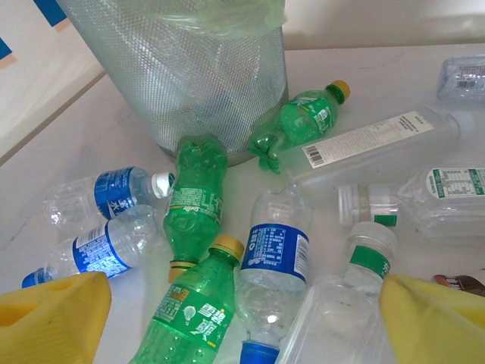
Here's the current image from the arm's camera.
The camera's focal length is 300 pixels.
1. If a cloth is pulled across the picture starting from the left edge, which gets covered first: the yellow-capped bottle @ (193, 307) or the blue-labelled bottle @ (276, 262)?
The yellow-capped bottle
2. If the image were rotated 90 degrees counterclockwise, would the yellow-capped bottle @ (193, 307) be above or below the blue-labelled bottle @ (276, 262)?
Below
